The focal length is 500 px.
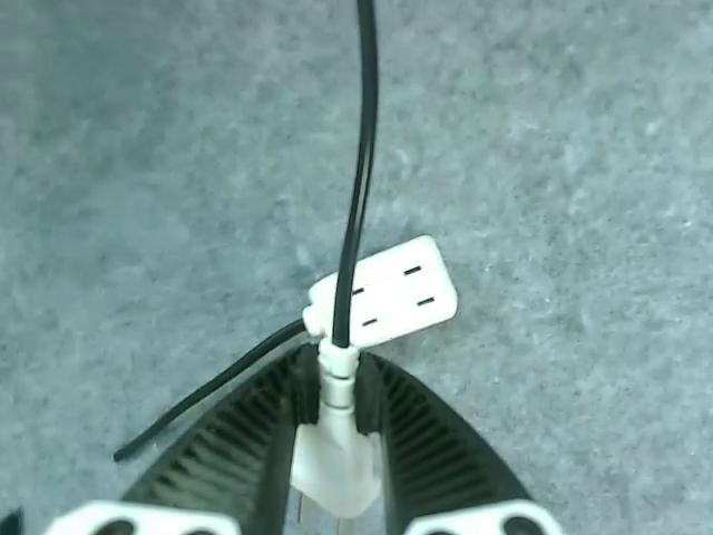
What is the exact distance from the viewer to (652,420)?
18.7 centimetres

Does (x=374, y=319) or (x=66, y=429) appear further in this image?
(x=66, y=429)

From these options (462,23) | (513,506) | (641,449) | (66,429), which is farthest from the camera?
(66,429)

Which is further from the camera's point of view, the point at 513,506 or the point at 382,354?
the point at 382,354

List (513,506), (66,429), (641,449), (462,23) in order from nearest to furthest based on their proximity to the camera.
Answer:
(513,506), (462,23), (641,449), (66,429)

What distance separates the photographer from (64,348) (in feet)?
0.77

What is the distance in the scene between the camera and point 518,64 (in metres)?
0.17

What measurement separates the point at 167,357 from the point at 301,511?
0.09m

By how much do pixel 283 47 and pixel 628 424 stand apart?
0.19 meters

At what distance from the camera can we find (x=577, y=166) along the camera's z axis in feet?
0.56

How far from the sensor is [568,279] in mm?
181

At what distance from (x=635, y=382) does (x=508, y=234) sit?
0.07 metres

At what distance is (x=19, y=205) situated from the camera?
22.1 centimetres

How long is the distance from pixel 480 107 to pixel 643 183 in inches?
2.37

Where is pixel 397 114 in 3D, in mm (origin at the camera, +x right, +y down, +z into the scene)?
(10, -55, 180)

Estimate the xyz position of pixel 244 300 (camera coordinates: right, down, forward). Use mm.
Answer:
(-52, 13, 209)

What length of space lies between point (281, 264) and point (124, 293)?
0.246 ft

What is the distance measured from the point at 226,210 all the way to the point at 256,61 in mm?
57

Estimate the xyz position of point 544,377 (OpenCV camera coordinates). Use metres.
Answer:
(0.066, 0.041, 0.191)

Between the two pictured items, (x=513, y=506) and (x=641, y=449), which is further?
(x=641, y=449)

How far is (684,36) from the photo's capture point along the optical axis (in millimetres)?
157

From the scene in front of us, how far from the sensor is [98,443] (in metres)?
0.24

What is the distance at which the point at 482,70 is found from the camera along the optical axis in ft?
0.56
